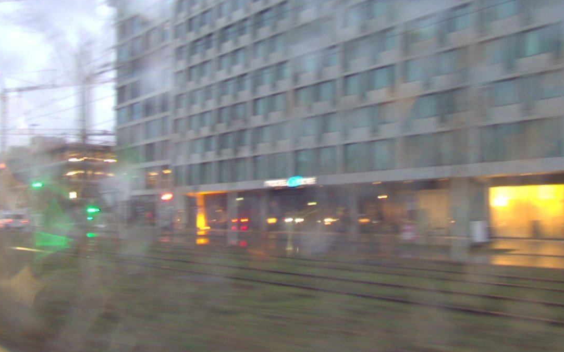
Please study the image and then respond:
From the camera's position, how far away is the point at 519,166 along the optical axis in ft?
112

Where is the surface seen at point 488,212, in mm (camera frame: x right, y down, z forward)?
(14351, 2519, 37350)

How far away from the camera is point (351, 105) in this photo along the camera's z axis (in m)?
44.0

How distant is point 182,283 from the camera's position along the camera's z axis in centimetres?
941

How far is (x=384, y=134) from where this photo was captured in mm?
41569

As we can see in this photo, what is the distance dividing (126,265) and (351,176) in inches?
1253

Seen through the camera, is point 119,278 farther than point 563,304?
Yes

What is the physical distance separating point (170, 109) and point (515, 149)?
135ft

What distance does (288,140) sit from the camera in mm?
49047

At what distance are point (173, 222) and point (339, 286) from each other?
53180mm

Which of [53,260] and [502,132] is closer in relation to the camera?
[53,260]

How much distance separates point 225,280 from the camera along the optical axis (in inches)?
382

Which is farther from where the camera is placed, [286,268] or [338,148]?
[338,148]

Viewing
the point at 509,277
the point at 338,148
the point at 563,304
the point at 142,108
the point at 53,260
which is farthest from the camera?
the point at 142,108

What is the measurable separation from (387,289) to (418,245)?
2408cm

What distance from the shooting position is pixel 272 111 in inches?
2019

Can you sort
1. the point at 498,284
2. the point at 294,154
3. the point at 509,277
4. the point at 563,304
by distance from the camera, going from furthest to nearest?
the point at 294,154
the point at 509,277
the point at 498,284
the point at 563,304

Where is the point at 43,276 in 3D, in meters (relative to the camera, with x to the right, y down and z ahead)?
(-5.26, 2.16, 11.02)

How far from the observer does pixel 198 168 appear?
58.9m

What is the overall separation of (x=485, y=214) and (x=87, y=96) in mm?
34751

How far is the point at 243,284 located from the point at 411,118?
32.9 m

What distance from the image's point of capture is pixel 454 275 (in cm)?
1134

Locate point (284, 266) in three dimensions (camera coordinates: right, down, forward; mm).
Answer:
(56, 2231, 13038)
